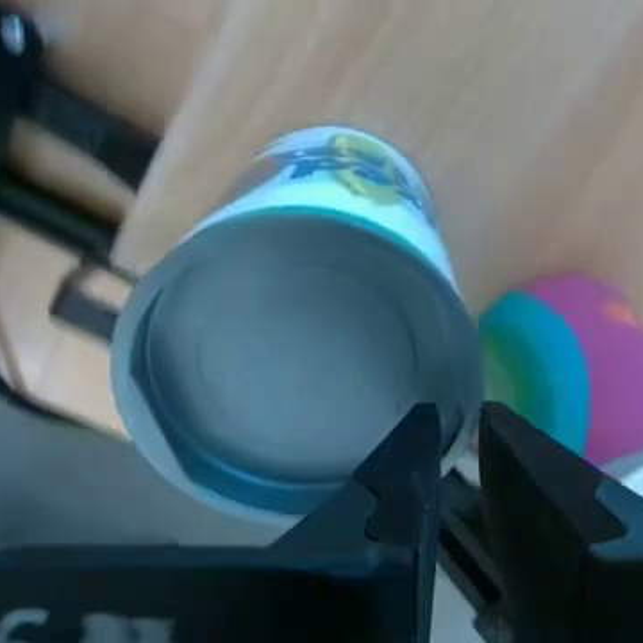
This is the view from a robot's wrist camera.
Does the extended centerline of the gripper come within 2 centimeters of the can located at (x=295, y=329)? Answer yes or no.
no
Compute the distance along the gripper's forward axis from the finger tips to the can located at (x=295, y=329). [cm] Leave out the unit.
1.0
